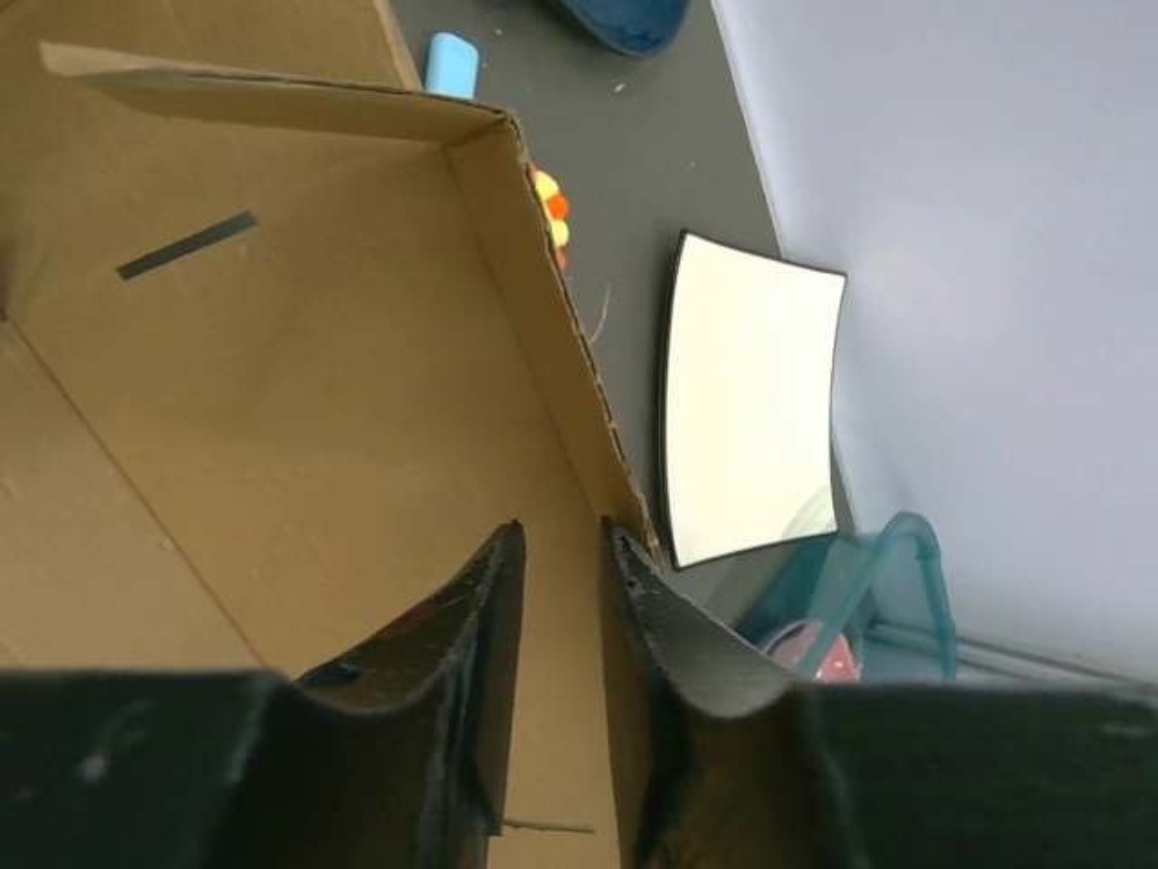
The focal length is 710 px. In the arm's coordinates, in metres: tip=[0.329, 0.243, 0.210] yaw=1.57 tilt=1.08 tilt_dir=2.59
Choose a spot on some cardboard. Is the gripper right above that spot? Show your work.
Cardboard: at (266, 433)
Where the gripper would land: (340, 498)
Offset right in the picture ≈ -0.015 m
Offset up in the picture ≈ 0.020 m
Picture right, in the arm's axes = (cos(yaw), sin(yaw)) = (cos(1.57), sin(1.57)) = (0.001, 1.000)
Picture up, in the arm's axes = (-sin(yaw), cos(yaw)) = (-1.000, 0.001)
Move = offset right × picture right + offset up × picture up = -0.015 × (0.001, 1.000) + 0.020 × (-1.000, 0.001) = (-0.020, -0.015) m
Goal = tip + move = (0.329, 0.243) + (-0.020, -0.015) = (0.309, 0.228) m
Length of the move = √((-0.020)² + (-0.015)²) = 0.025 m
Lined up (within 0.02 m)? 0.025 ≥ 0.02, so no
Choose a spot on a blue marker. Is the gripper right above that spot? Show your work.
Blue marker: at (453, 67)
Where the gripper would land: (340, 498)
Offset right in the picture ≈ 0.087 m
Offset up in the picture ≈ 0.186 m
Picture right, in the arm's axes = (cos(yaw), sin(yaw)) = (cos(1.57), sin(1.57)) = (0.001, 1.000)
Picture up, in the arm's axes = (-sin(yaw), cos(yaw)) = (-1.000, 0.001)
Move = offset right × picture right + offset up × picture up = 0.087 × (0.001, 1.000) + 0.186 × (-1.000, 0.001) = (-0.186, 0.087) m
Goal = tip + move = (0.329, 0.243) + (-0.186, 0.087) = (0.143, 0.330) m
Length of the move = √((-0.186)² + 0.087²) = 0.205 m
Lined up (within 0.02 m)? 0.205 ≥ 0.02, so no
